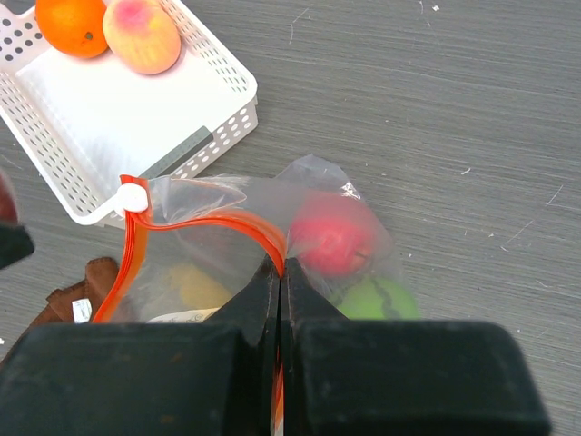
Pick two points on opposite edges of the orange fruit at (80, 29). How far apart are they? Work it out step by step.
Actual size ~ 6.7 cm
Edges: (40, 29), (103, 29)
Apparent size = 103 - 40 = 63 px
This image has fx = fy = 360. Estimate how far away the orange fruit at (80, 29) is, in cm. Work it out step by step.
Distance = focal length * actual size / apparent size = 360 * 6.7 / 63 = 38.3 cm
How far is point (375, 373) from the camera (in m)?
0.03
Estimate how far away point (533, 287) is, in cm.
35.4
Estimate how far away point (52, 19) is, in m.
0.39
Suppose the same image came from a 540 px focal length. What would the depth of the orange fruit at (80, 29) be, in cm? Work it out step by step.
Distance = focal length * actual size / apparent size = 540 * 6.7 / 63 = 57.4 cm
